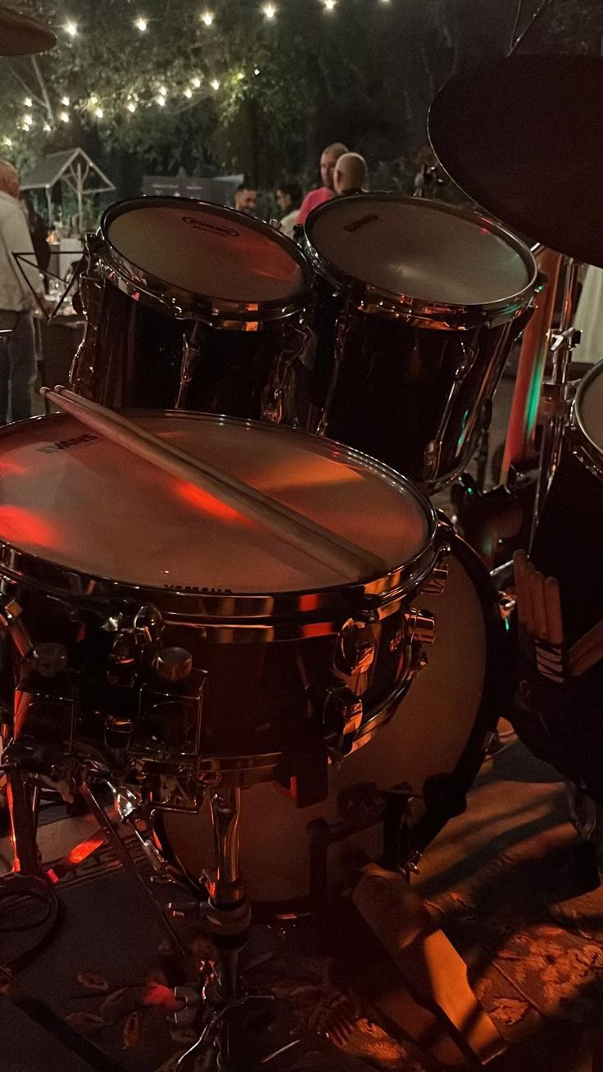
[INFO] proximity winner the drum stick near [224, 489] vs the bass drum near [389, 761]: The drum stick
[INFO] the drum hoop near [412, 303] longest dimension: 1.0 feet
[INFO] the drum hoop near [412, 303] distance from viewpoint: 5.1 feet
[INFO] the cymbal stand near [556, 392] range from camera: 5.4 feet
